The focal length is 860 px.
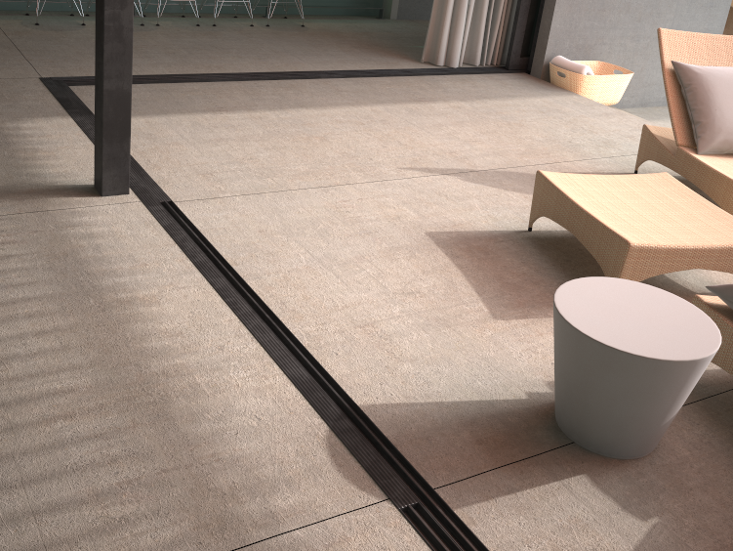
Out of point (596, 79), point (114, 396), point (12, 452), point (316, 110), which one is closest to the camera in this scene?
point (12, 452)

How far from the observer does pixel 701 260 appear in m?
3.42

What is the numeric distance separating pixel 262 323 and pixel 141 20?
4.93m

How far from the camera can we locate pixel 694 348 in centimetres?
240

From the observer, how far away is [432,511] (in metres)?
2.27

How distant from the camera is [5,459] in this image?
2.21 metres

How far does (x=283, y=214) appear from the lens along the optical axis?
12.6 ft

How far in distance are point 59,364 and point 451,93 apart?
13.8 ft

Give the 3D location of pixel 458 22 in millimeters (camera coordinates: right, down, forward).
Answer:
(727, -1994, 6683)

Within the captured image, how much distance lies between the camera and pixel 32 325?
2.76 metres

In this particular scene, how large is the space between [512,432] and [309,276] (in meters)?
1.08

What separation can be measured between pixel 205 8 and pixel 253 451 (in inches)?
240

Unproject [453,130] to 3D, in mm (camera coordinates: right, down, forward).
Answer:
(544, -906, 5341)

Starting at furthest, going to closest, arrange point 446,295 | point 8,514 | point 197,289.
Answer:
point 446,295 → point 197,289 → point 8,514

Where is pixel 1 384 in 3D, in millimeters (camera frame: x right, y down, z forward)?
(-1038, 307, 2479)

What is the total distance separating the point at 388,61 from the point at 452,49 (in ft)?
1.69

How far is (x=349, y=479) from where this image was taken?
91.2 inches

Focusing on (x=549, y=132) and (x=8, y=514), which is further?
(x=549, y=132)

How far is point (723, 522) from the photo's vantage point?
2389 mm

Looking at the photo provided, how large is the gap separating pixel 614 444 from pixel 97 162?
2425mm

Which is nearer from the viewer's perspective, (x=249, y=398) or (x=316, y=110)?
(x=249, y=398)

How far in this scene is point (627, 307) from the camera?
257cm

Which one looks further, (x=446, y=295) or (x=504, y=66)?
(x=504, y=66)
